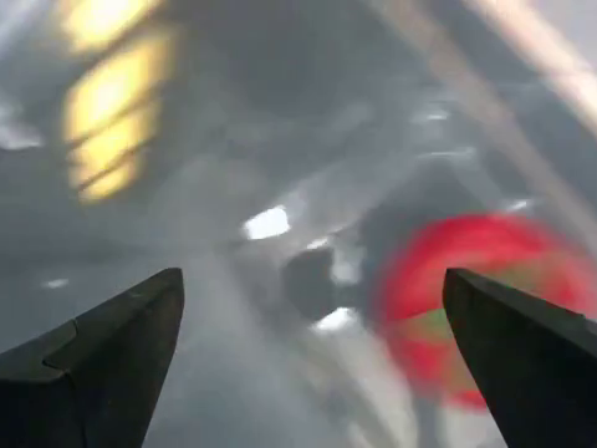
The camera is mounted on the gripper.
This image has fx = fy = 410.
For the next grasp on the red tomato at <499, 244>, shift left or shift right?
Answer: Pretty sure it's right.
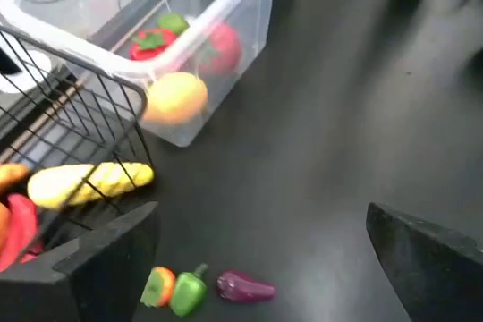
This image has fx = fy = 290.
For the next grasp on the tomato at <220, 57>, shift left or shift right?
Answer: Pretty sure it's left.
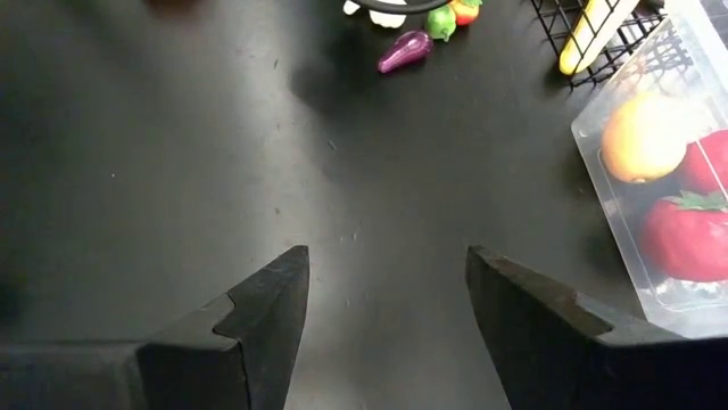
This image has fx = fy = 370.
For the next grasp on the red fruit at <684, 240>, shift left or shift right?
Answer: Pretty sure it's right.
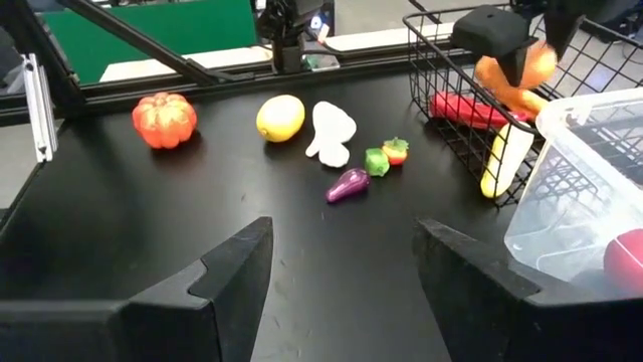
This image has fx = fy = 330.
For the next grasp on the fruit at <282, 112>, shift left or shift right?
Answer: Pretty sure it's left.
